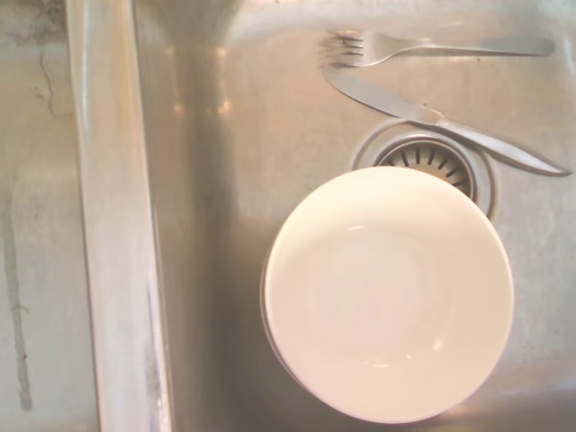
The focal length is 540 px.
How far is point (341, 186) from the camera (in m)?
0.342
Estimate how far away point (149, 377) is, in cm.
22.8
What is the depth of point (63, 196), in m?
0.429
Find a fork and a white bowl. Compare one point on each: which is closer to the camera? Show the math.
Fork: pixel (423, 44), depth ~ 45.5 cm
White bowl: pixel (386, 293), depth ~ 36.7 cm
Comparison: 36.7 < 45.5
Closer to the camera: white bowl
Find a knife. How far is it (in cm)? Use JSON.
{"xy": [441, 121], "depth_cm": 45.2}
